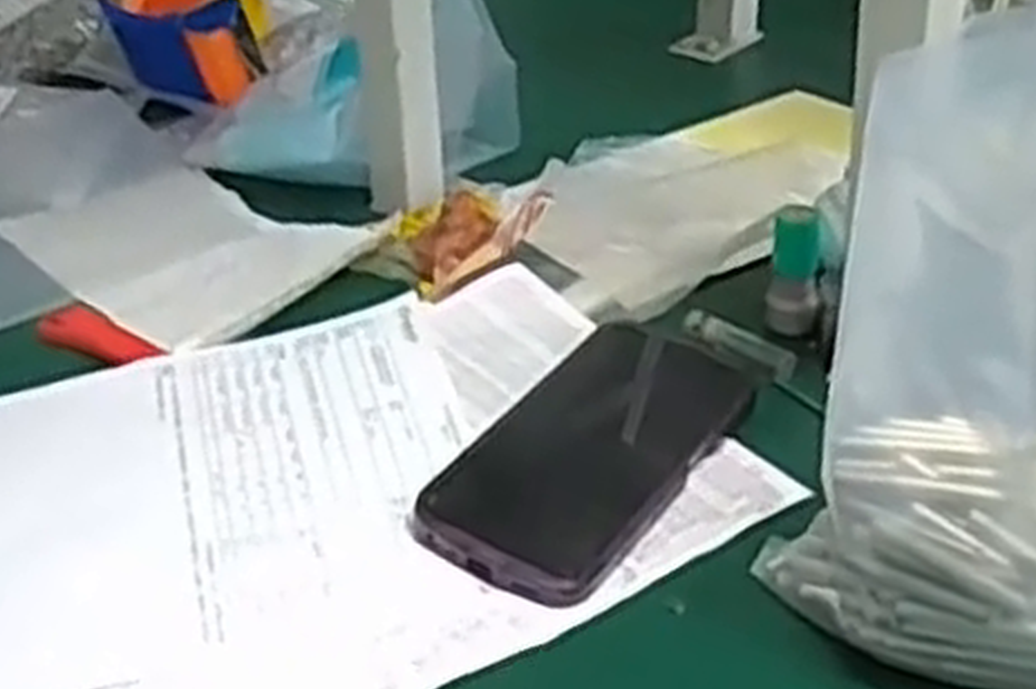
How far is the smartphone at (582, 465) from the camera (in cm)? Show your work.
Edges: (690, 341), (476, 579)
Actual size across the line of sight ≈ 13.1 cm
Size in the image = √((690 − 476)² + (579 − 341)²) = 320 px
Focal length ≈ 1480 px
Distance = focal length × actual size / size in the image = 1480 × 13.1 / 320 = 60.6 cm
